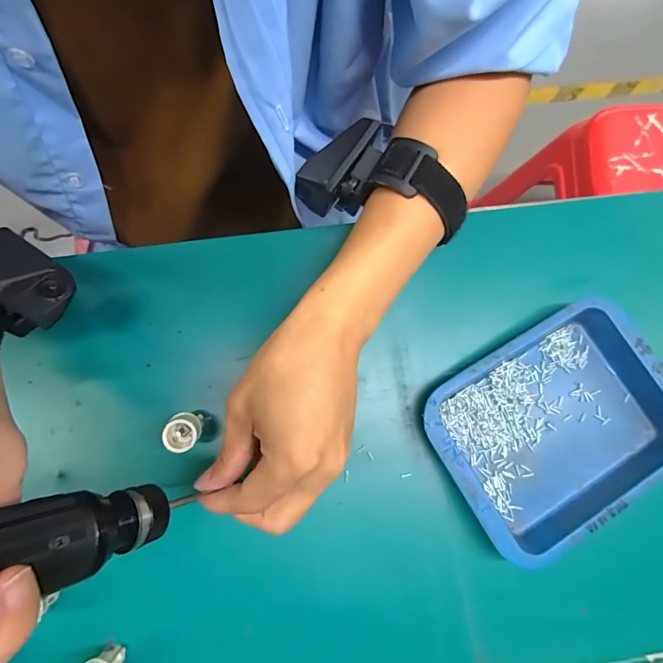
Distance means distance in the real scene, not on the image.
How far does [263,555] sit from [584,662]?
21.0 cm

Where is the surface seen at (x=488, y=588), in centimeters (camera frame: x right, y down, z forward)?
(10.0, 16.2, 27.5)

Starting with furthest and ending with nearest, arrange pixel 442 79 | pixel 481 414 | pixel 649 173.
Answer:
pixel 649 173 > pixel 481 414 > pixel 442 79

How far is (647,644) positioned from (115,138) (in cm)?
47.5

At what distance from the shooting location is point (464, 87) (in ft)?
0.799

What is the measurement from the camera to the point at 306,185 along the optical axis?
0.268m

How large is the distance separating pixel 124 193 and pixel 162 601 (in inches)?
11.34

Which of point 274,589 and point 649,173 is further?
point 649,173

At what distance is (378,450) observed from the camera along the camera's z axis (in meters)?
0.291

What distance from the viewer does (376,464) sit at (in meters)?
0.289

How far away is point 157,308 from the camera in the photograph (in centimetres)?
30.0

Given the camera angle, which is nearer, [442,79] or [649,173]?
[442,79]

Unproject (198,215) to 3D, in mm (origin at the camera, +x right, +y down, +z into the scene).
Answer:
(-115, -101, 366)

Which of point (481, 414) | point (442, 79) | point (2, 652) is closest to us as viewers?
point (2, 652)

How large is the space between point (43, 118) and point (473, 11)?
9.83 inches

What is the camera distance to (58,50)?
0.215m

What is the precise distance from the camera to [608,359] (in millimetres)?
299

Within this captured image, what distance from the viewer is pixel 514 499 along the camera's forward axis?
0.923 feet

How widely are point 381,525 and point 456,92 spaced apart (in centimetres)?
27.2

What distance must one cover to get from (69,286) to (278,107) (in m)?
0.140

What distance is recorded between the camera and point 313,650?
0.871 ft

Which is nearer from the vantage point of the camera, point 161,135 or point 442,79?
point 442,79

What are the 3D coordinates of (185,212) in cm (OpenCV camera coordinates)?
(-12.5, -10.2, 36.2)
